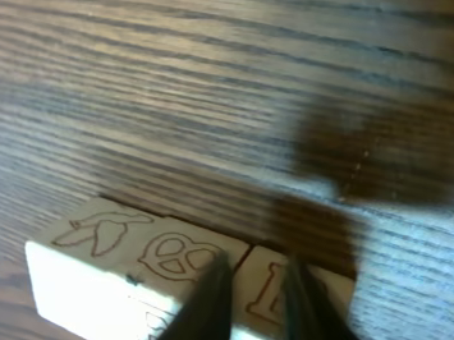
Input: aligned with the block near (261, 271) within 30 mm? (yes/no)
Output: yes
